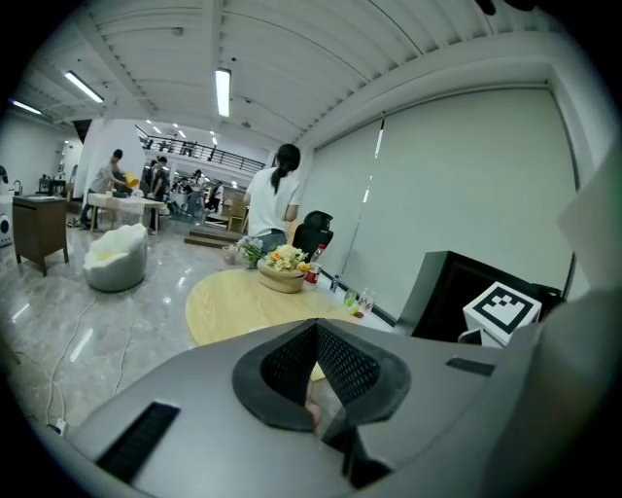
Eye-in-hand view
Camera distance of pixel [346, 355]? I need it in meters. 0.070 m.
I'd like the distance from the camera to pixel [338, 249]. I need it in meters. 1.785 m.
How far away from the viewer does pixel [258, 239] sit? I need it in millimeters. 731 mm.
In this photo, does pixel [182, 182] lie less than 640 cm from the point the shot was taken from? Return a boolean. True
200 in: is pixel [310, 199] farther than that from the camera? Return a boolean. False
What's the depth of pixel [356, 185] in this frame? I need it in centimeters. 168.3 cm.
